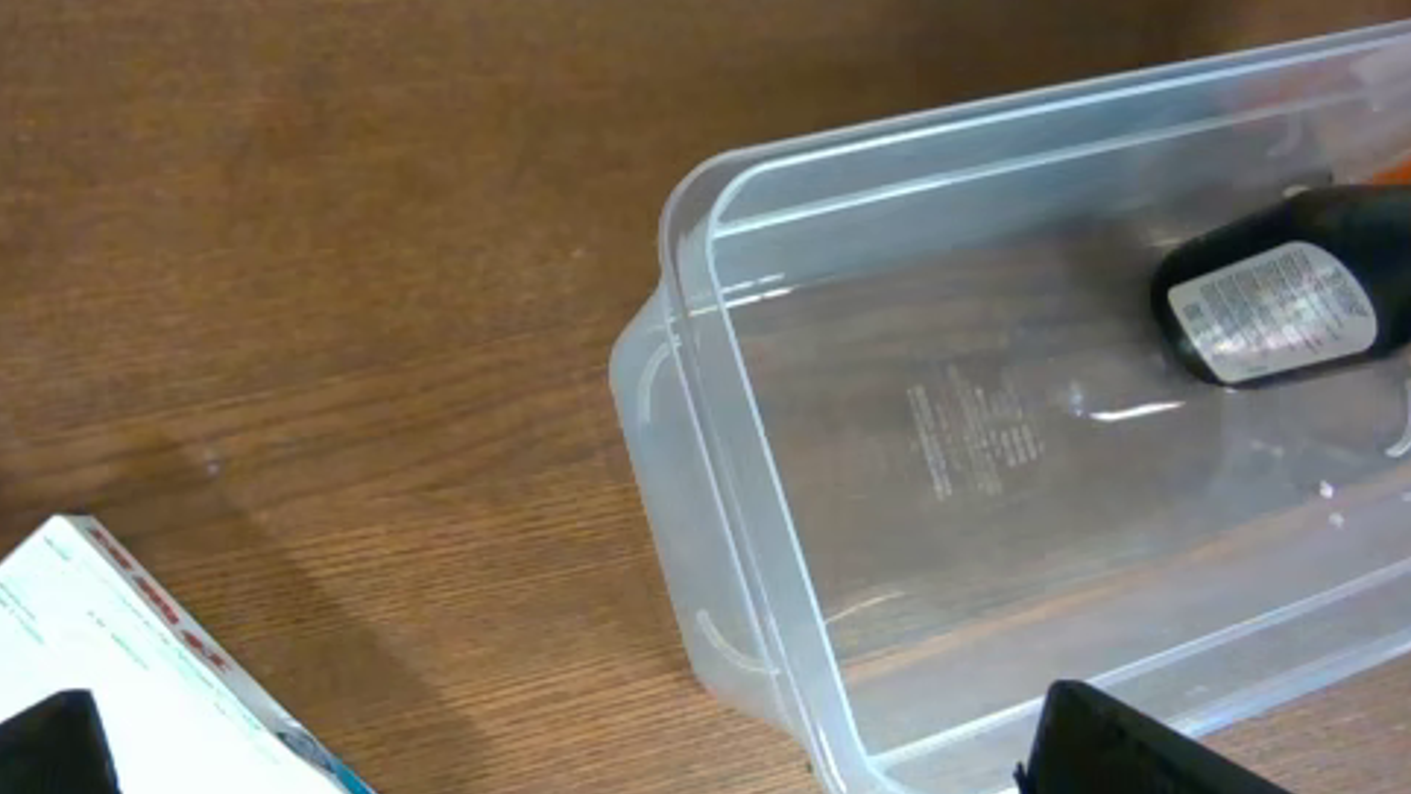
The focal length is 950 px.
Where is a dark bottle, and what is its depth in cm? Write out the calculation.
Location: (1310, 285)
Edges: (1321, 191), (1364, 358)
Size in pixels = √((1364 - 1321)² + (358 - 191)²) = 172 px
Real size ≈ 4.7 cm
Depth = focal length × real size / size in pixels = 950 × 4.7 / 172 = 26.0 cm
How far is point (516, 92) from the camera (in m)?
0.285
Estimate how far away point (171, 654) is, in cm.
20.8
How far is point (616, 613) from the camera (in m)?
0.262
